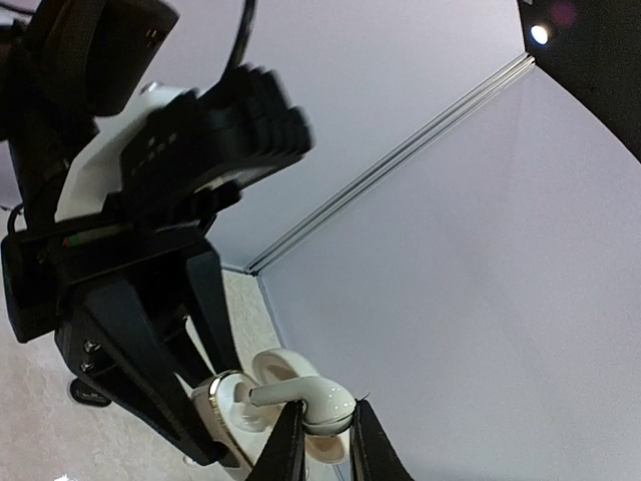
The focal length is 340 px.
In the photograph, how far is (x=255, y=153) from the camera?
0.235ft

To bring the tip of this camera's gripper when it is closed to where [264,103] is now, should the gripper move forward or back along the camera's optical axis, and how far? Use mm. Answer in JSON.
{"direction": "back", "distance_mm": 20}

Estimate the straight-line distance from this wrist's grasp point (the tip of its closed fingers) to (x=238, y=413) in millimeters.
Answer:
32

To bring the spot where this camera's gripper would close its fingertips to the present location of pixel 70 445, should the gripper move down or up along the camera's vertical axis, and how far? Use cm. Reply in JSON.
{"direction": "down", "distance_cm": 21.8}

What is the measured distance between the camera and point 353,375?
0.747m

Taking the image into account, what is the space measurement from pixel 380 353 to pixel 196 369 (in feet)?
2.101

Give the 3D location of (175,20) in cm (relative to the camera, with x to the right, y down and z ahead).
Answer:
(-7.1, -10.6, 13.1)

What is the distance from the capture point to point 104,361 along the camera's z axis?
11.3 cm

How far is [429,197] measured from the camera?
75.5 centimetres

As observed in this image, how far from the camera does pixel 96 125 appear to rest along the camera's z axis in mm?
137

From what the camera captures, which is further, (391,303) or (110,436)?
(391,303)

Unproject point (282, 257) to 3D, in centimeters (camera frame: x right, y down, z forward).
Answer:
(-10.7, 4.9, 94.1)

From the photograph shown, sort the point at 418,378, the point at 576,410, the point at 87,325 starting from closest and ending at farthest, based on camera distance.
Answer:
the point at 87,325 < the point at 576,410 < the point at 418,378

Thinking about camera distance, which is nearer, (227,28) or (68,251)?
(68,251)

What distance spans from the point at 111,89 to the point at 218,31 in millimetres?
370

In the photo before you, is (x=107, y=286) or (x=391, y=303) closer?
(x=107, y=286)

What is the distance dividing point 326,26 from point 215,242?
1.824 feet

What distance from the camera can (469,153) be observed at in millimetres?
723

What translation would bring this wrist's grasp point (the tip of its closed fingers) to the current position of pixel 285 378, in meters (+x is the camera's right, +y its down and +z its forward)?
(-0.014, -0.003, 0.022)

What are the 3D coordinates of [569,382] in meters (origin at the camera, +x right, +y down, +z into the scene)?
(0.475, 0.274, 0.496)

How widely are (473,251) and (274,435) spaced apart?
26.96 inches

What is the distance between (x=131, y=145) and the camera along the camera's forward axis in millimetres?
80

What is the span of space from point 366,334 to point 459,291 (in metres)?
0.232

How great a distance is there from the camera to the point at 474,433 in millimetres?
569

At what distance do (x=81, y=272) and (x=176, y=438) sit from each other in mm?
70

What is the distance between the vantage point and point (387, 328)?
2.406 ft

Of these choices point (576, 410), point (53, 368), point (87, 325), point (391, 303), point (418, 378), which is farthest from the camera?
point (391, 303)
